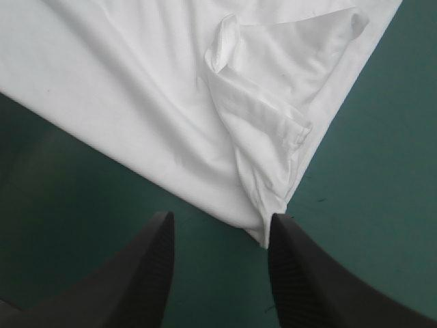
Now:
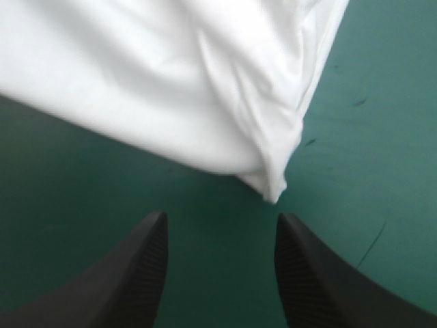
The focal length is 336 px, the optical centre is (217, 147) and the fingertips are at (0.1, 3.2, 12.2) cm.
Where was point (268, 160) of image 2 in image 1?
[265, 223]
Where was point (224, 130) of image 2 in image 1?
[242, 202]
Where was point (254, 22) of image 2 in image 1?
[266, 151]
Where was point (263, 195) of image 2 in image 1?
[260, 243]
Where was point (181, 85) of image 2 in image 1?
[221, 173]
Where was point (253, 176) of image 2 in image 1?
[255, 231]
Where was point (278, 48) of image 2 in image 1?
[277, 166]
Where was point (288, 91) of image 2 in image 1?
[281, 188]
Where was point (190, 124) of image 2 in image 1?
[223, 195]
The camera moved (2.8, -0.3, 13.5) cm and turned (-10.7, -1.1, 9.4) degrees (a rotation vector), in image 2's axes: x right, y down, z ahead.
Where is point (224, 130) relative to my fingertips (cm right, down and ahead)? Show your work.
Same point in image 1: (242, 202)
Lens distortion: small
Without the rotation = (242, 202) rotated by (10.7, 1.1, -9.4) degrees = (252, 134)
Shift in x = 252 - 224 = 28 px
Pixels from centre = 252 - 217 = 35 px
Depth = (focal length · move right - pixels from centre · move ahead) / shift = (336 · 2.8 - 35 · 13.5) / 28 = (940.8 - 472.5) / 28 = 468.3 / 28 = 16.7 cm
Right of the camera = (x - centre x) · depth / focal length = (224 - 217) · 16.7 / 336 = 0.3 cm
Down from the camera = (y - centre y) · depth / focal length = (130 - 147) · 16.7 / 336 = -0.8 cm
Offset = (right, down, depth) - fingertips = (0.3, -0.8, 16.7) - (0.1, 3.2, 12.2) = (0.2, -4.0, 4.5) cm
Would the fingertips close on that exact spot? no
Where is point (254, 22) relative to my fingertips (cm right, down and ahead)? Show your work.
Same point in image 1: (266, 151)
Lens distortion: small
Without the rotation = (266, 151) rotated by (10.7, 1.1, -9.4) degrees = (268, 79)
Shift in y = 79 - 22 = 57 px
Pixels from centre = 79 - 147 = -68 px
Depth = (focal length · move down - pixels from centre · move ahead) / shift = (336 · (-0.3) - (-68) · 13.5) / 57 = (-100.8 - (-918)) / 57 = 817.2 / 57 = 14.3 cm
Right of the camera = (x - centre x) · depth / focal length = (254 - 217) · 14.3 / 336 = 1.6 cm
Down from the camera = (y - centre y) · depth / focal length = (22 - 147) · 14.3 / 336 = -5.3 cm
Offset = (right, down, depth) - fingertips = (1.6, -5.3, 14.3) - (0.1, 3.2, 12.2) = (1.5, -8.5, 2.1) cm
Would the fingertips close on that exact spot? no
